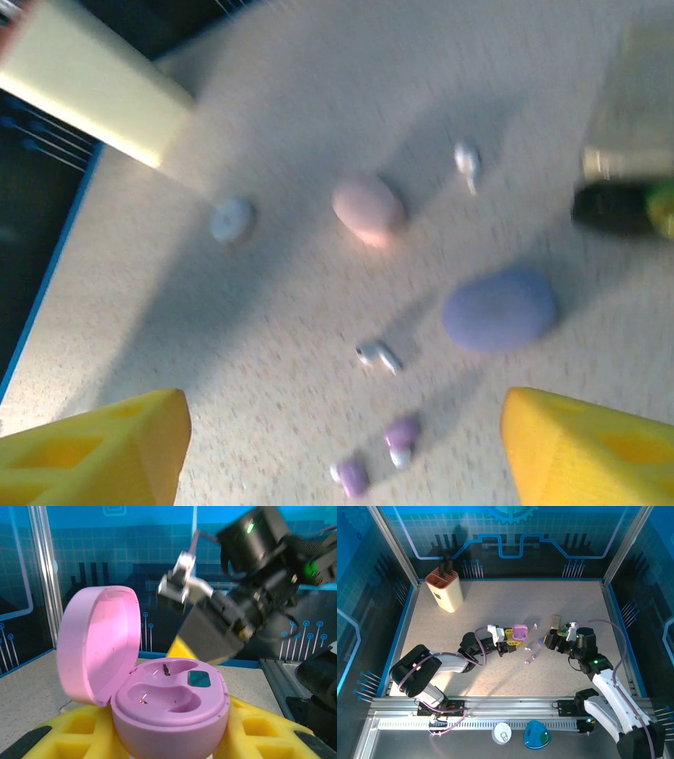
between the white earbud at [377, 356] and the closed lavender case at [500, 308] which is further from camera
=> For the white earbud at [377, 356] versus the closed lavender case at [500, 308], the deeper object is the white earbud.
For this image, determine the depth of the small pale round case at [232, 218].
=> The camera sees the small pale round case at [232, 218] at a depth of 16 inches.
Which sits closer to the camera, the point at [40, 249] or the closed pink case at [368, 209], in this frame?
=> In the depth comparison of the point at [40, 249] and the closed pink case at [368, 209], the closer one is the closed pink case at [368, 209].
